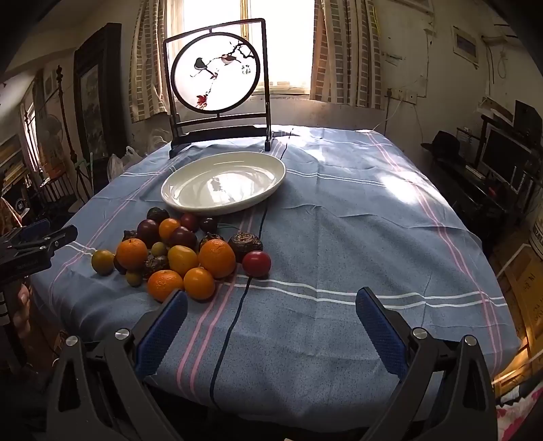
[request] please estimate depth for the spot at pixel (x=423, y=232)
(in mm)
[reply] 273
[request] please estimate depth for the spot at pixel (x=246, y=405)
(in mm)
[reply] 127
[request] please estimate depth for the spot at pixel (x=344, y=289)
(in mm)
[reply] 220
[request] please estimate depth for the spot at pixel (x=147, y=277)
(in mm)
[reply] 222
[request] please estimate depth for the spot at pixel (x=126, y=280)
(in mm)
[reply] 234
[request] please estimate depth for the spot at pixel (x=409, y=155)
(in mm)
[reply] 1124
